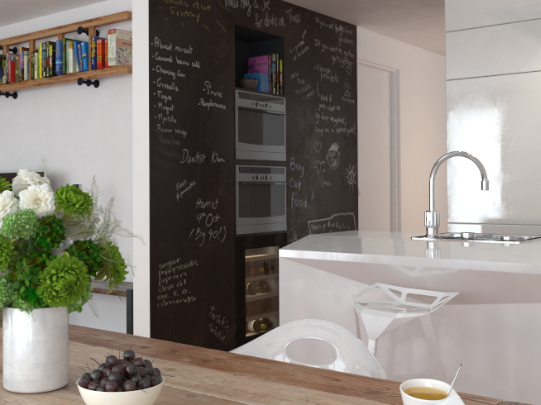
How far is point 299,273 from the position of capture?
3169 mm

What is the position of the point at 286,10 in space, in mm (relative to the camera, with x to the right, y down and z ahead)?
(118, -1410, 5351)

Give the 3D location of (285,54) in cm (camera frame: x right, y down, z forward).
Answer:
(11, -108, 535)

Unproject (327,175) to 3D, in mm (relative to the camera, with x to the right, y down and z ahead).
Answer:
(452, -214, 5831)

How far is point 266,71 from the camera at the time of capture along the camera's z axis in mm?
5236

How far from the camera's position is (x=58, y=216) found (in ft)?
4.94

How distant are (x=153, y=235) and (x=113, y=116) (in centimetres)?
131

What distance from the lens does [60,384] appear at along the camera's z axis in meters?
1.46

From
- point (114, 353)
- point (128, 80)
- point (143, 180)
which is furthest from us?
point (128, 80)

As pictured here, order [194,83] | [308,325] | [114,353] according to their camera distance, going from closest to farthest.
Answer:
1. [114,353]
2. [308,325]
3. [194,83]

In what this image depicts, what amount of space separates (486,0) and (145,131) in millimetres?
2264

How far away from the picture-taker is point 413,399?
3.94ft

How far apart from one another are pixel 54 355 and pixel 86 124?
412cm

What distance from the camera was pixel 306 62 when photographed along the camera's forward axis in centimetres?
557

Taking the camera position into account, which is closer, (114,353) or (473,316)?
(114,353)

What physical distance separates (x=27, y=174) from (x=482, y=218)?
3.67 m

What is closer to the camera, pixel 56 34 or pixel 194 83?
pixel 194 83

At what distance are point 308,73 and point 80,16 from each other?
1.77 metres

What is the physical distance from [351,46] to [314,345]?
141 inches

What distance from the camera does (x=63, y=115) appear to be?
5.51m

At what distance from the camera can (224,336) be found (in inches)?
189

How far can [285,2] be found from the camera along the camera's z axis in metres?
5.34

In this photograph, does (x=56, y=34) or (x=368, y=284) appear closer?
(x=368, y=284)
